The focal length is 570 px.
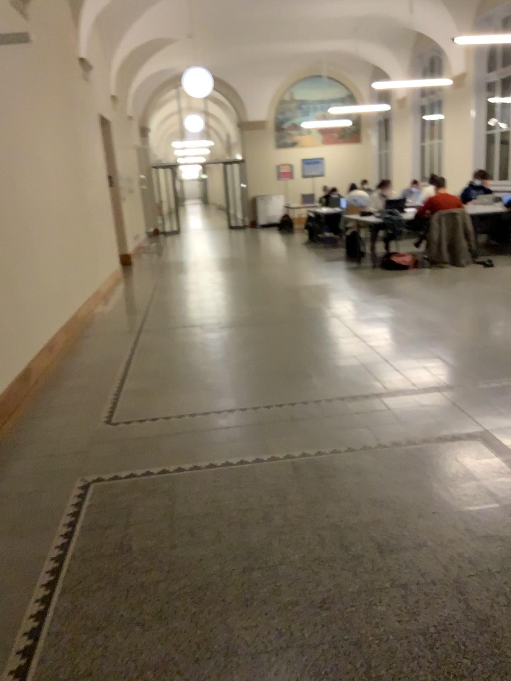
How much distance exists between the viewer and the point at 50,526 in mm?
2510

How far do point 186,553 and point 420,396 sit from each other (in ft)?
6.66

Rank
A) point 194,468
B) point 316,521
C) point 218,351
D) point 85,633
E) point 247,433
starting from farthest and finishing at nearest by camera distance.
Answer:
point 218,351 → point 247,433 → point 194,468 → point 316,521 → point 85,633

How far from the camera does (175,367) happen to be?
460cm

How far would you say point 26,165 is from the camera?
4.27m

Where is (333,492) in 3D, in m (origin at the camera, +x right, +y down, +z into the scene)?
(0.36, 0.74, 2.65)

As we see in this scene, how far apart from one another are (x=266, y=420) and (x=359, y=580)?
1.53 metres

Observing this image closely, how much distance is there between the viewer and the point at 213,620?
1.91m

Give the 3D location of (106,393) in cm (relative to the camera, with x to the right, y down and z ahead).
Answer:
(-107, 44, 413)

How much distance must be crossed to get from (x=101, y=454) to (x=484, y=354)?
3001mm

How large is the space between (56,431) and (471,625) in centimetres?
262

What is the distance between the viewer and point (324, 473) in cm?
283

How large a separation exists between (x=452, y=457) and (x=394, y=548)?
85cm

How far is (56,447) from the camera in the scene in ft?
10.9

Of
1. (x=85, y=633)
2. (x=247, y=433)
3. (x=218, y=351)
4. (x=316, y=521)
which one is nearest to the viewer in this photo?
(x=85, y=633)

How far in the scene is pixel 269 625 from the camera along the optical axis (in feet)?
6.14

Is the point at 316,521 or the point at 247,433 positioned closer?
the point at 316,521

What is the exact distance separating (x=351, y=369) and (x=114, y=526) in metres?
2.34

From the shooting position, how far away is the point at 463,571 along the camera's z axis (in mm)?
2049

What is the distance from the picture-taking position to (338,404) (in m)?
3.67

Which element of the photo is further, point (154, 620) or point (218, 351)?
point (218, 351)

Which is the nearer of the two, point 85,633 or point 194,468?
point 85,633

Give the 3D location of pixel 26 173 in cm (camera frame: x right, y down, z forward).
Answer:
(-171, -120, 428)
